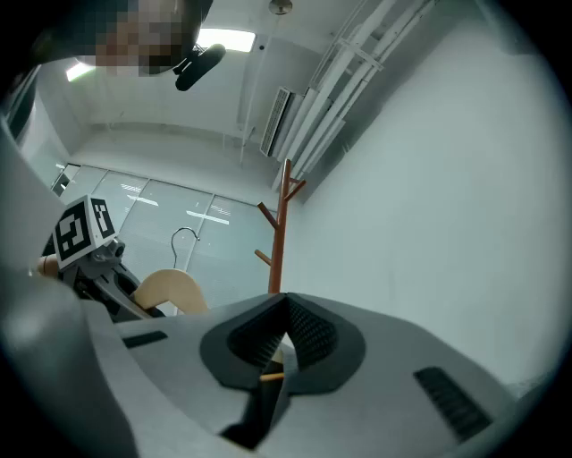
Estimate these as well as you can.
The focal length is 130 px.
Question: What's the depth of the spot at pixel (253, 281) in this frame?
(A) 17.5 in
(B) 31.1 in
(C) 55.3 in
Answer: C

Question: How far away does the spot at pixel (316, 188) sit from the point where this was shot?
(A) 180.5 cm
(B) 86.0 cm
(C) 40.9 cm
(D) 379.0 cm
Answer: A

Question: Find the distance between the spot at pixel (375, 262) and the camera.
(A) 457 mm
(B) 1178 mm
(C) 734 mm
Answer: C

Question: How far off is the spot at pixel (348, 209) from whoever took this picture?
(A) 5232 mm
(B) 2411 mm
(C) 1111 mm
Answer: C

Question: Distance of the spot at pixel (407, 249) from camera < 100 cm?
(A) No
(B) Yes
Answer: B

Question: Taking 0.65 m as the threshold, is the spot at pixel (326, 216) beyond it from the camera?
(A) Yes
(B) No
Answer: A

